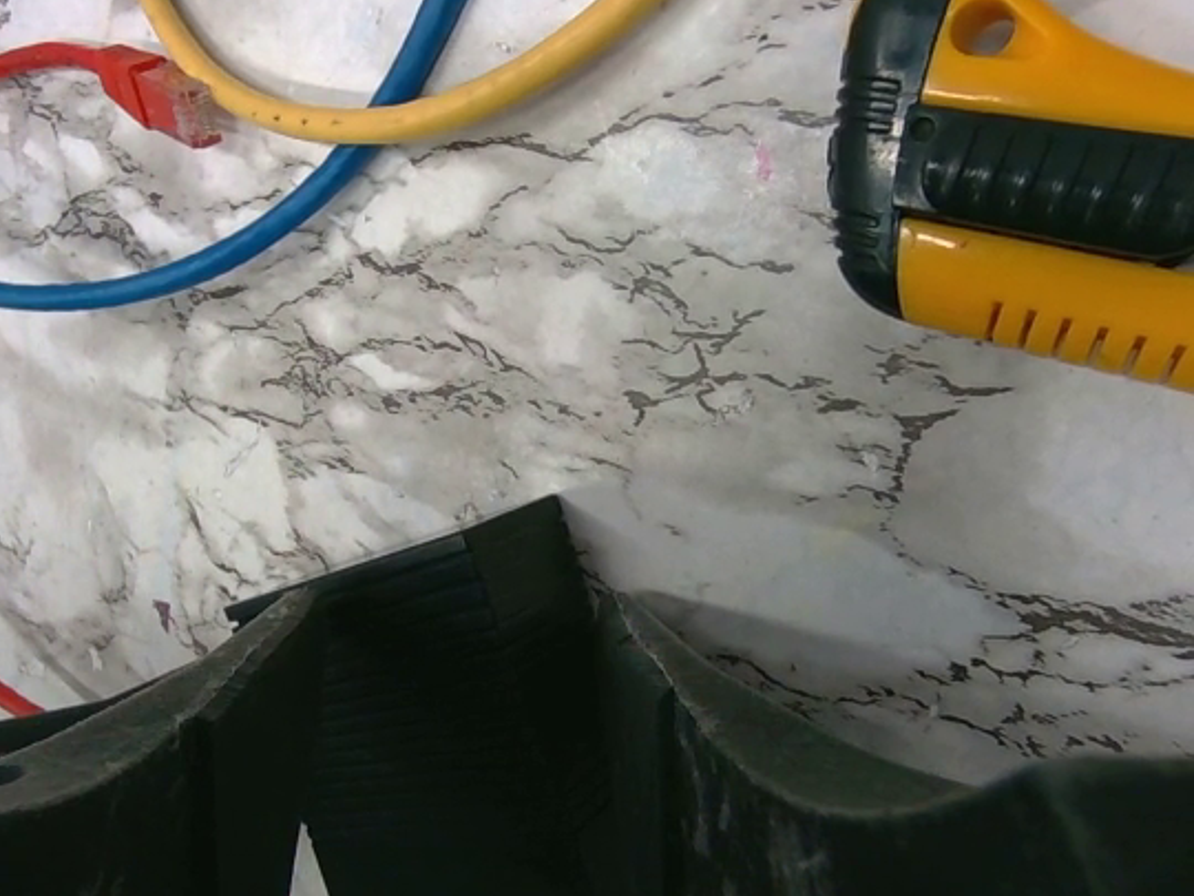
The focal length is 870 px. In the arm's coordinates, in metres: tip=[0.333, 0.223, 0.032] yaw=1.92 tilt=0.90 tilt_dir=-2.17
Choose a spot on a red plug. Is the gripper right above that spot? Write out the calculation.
Red plug: pixel (155, 94)
Spot straight below the gripper: (459, 613)
Offset right in the image ≈ -0.078 m
Offset up in the image ≈ 0.098 m
Image right, in the arm's axes = (cos(yaw), sin(yaw)) = (cos(1.92), sin(1.92)) = (-0.342, 0.940)
Image up, in the arm's axes = (-sin(yaw), cos(yaw)) = (-0.940, -0.342)
Move = offset right × image right + offset up × image up = -0.078 × (-0.342, 0.940) + 0.098 × (-0.940, -0.342) = (-0.065, -0.107) m
Goal = tip + move = (0.333, 0.223) + (-0.065, -0.107) = (0.268, 0.116) m
Distance to move = √((-0.065)² + (-0.107)²) = 0.125 m
Lined up (within 0.02 m)? 0.125 ≥ 0.02, so no
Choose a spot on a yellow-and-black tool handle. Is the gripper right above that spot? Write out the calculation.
Yellow-and-black tool handle: pixel (1013, 151)
Spot straight below the gripper: (459, 613)
Offset right in the image ≈ 0.079 m
Offset up in the image ≈ 0.064 m
Image right, in the arm's axes = (cos(yaw), sin(yaw)) = (cos(1.92), sin(1.92)) = (-0.342, 0.940)
Image up, in the arm's axes = (-sin(yaw), cos(yaw)) = (-0.940, -0.342)
Move = offset right × image right + offset up × image up = 0.079 × (-0.342, 0.940) + 0.064 × (-0.940, -0.342) = (-0.087, 0.052) m
Goal = tip + move = (0.333, 0.223) + (-0.087, 0.052) = (0.246, 0.275) m
Distance to move = √((-0.087)² + 0.052²) = 0.101 m
Lined up (within 0.02 m)? 0.101 ≥ 0.02, so no
